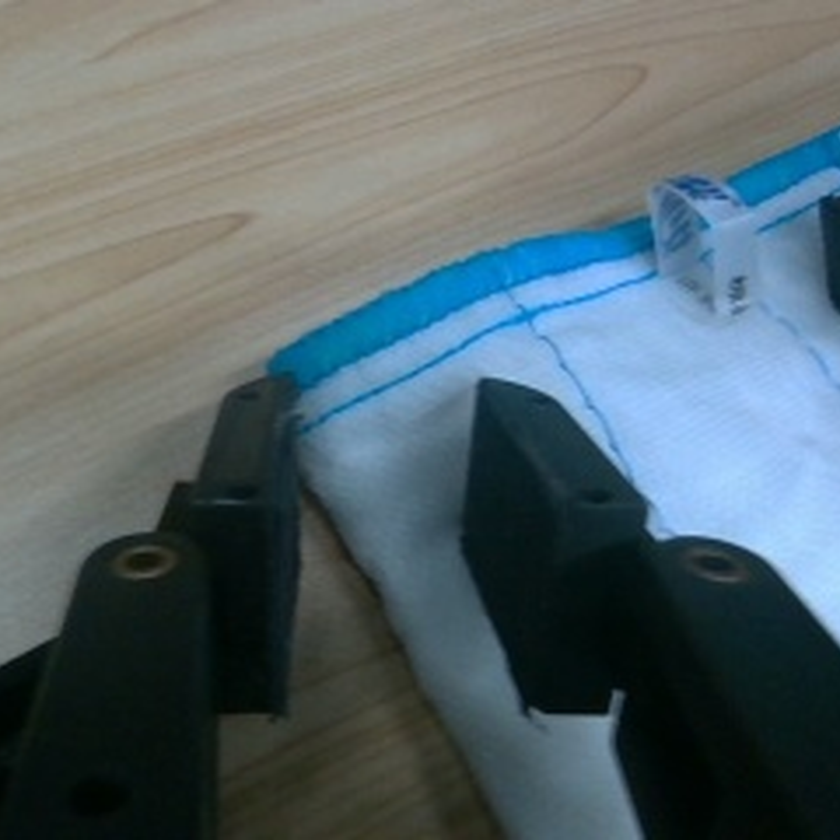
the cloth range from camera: 0.10 m.
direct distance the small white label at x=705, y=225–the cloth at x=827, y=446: 0.03 m.
